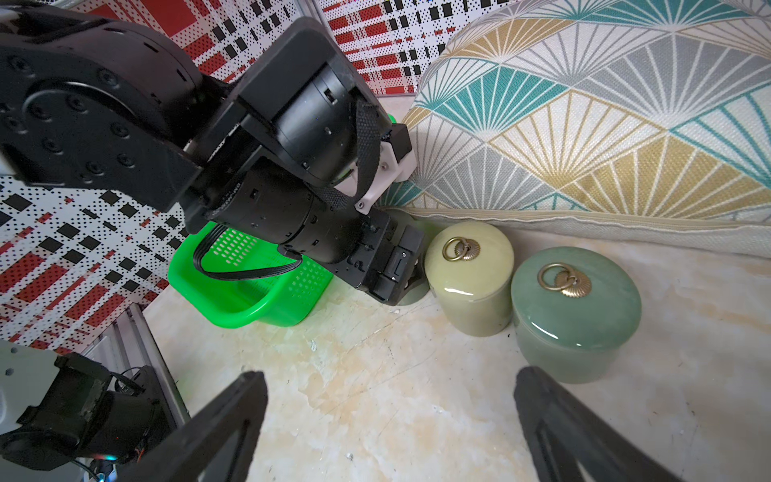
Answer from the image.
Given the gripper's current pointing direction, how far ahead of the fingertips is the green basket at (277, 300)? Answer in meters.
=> 0.175 meters
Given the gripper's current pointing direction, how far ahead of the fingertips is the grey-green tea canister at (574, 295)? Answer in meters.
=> 0.092 meters
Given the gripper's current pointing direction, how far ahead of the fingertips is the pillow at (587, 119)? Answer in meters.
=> 0.171 meters
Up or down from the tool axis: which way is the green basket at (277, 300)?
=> down
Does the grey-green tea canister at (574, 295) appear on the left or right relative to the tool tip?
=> right
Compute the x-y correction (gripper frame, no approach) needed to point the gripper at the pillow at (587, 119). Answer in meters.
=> right: 0.160 meters and up: 0.070 meters
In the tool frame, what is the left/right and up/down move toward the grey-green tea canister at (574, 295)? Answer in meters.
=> right: 0.132 meters and down: 0.032 meters
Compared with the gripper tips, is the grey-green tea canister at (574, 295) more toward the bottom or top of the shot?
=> top
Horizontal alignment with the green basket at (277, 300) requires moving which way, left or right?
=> left
